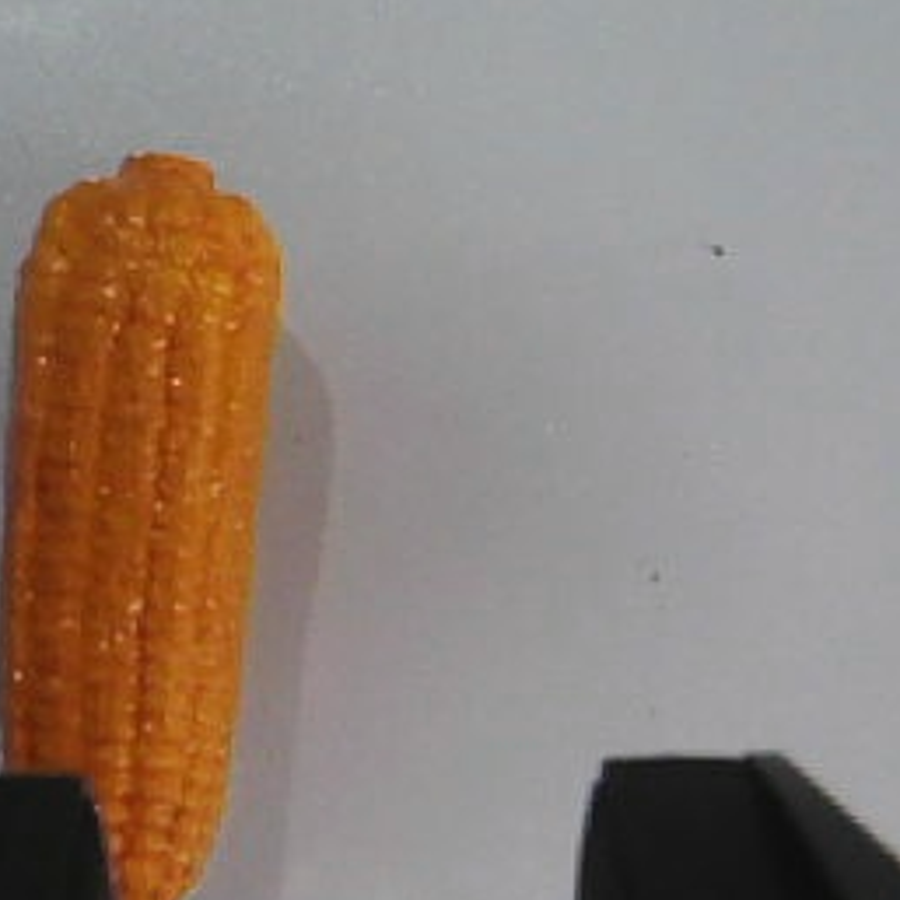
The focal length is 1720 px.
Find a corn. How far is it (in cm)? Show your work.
Position in the image: (127, 530)
Edges: (6, 551), (258, 563)
Size in the image = √((258 − 6)² + (563 − 551)²) = 252 px
Actual size ≈ 4.4 cm
Depth = focal length × actual size / size in the image = 1720 × 4.4 / 252 = 30.0 cm
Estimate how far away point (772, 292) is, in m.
0.333
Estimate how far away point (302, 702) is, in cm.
32.1
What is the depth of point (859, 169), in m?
0.338
